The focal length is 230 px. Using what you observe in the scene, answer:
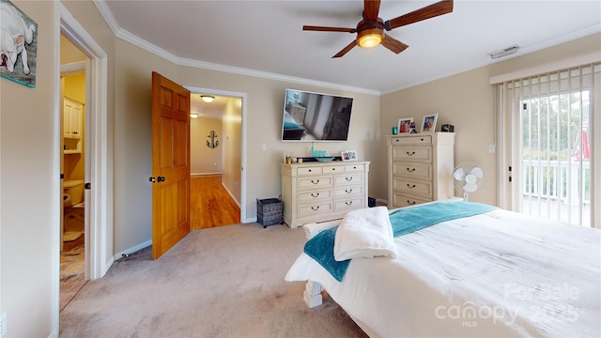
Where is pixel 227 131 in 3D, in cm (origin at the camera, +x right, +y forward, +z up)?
(-213, 658, 108)

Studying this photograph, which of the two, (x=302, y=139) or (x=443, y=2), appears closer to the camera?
(x=443, y=2)

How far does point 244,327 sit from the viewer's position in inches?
58.2

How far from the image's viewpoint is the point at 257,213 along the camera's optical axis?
3668 millimetres

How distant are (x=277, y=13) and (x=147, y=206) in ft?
8.49

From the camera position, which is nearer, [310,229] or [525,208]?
[310,229]

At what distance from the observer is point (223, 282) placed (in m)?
1.99

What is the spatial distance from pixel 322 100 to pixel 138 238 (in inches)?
129

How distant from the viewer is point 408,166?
3.73m

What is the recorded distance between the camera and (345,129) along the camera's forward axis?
431 centimetres

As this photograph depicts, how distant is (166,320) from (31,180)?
116cm

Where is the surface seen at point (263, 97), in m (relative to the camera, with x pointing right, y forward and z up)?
(-0.61, 3.70, 1.18)

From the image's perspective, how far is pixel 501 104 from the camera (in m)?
3.02

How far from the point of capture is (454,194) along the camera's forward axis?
357 cm

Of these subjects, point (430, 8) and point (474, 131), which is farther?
point (474, 131)

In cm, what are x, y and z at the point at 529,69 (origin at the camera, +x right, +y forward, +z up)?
(274, 270, 120)

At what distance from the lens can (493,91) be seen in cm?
311

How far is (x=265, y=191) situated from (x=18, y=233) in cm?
277

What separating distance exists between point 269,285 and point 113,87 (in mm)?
2486

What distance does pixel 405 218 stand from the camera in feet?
5.55

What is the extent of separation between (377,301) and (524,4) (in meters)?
2.76

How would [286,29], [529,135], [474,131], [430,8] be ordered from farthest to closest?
[474,131] → [529,135] → [286,29] → [430,8]

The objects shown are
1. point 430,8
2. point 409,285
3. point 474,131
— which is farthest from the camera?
point 474,131
